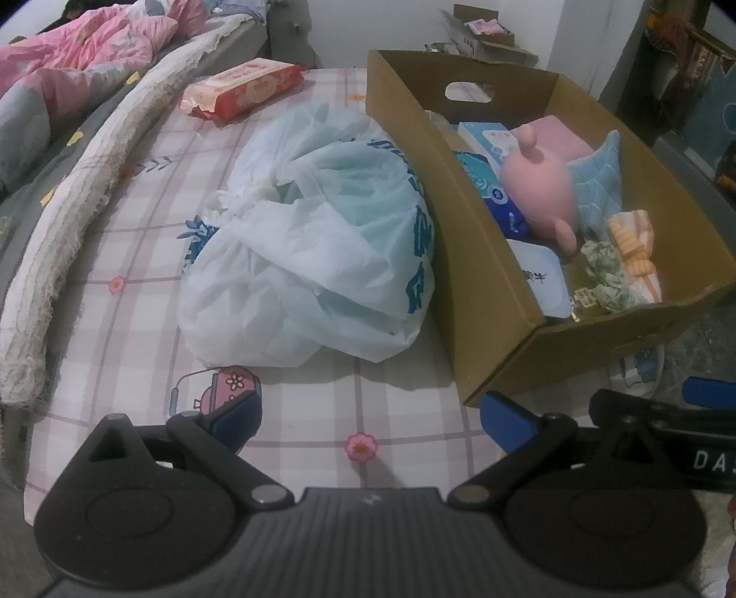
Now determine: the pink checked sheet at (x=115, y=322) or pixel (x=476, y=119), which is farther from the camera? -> Pixel (x=476, y=119).
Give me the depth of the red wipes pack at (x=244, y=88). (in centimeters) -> About 41.1 centimetres.
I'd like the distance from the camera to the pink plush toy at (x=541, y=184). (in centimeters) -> About 26.1 centimetres.
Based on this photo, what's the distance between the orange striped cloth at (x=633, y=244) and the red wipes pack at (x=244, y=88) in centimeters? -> About 54.6 centimetres.
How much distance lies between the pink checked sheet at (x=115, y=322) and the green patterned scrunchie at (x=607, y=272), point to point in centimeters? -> About 42.7 centimetres.
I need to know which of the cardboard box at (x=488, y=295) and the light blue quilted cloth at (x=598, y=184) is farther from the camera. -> The light blue quilted cloth.
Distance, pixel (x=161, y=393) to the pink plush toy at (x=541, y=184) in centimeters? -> About 35.9 centimetres.
